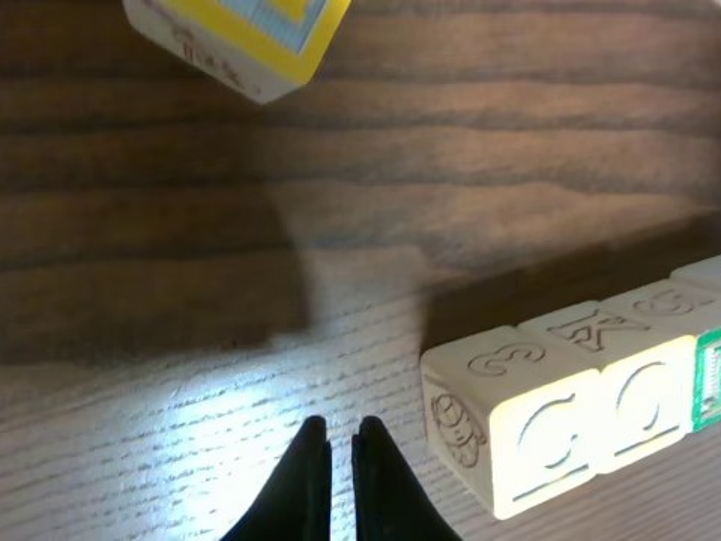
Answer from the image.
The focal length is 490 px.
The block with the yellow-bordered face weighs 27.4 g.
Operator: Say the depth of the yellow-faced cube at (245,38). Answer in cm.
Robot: About 6.8 centimetres.
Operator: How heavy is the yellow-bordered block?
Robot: It weighs 27.4 g.
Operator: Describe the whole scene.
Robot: A row of pale blocks with engraved markings sits on a brown wood-grain surface at the right, and one of them has a green-bordered face. Another block with a yellow-bordered face is partly visible at the top. Two black gripper tips reach in from the bottom, near a bright patch of light, and shadows fall across the surface.
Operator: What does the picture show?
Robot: Pale toy blocks with carved letters and pictures sit on a wood-grain surface, with two dark gripper tips at the bottom edge.
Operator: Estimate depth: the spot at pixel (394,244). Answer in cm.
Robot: About 11.9 centimetres.
